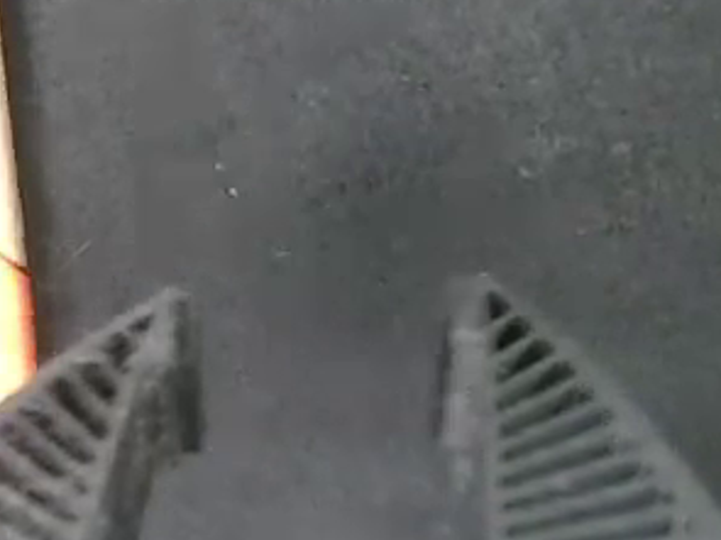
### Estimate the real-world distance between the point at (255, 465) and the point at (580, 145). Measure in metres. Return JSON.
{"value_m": 0.073}

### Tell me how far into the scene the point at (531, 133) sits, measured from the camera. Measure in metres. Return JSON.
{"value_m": 0.181}

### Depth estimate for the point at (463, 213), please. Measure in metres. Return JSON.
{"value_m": 0.179}

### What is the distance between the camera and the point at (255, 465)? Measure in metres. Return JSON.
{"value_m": 0.173}

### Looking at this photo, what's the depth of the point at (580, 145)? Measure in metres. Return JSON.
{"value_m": 0.182}

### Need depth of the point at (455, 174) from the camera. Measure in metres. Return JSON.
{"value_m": 0.180}

